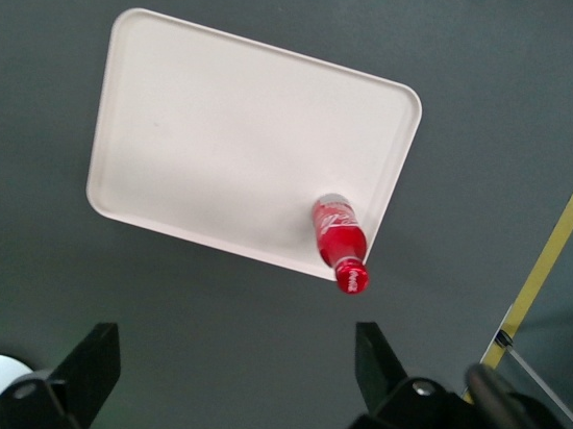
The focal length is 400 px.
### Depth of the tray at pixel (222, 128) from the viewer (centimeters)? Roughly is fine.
~50 centimeters

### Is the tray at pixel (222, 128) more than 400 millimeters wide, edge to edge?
No

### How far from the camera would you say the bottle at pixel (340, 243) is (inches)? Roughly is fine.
~15 inches

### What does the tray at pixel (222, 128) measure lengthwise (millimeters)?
~383 millimeters

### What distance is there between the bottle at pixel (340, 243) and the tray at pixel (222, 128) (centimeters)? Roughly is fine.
~21 centimeters

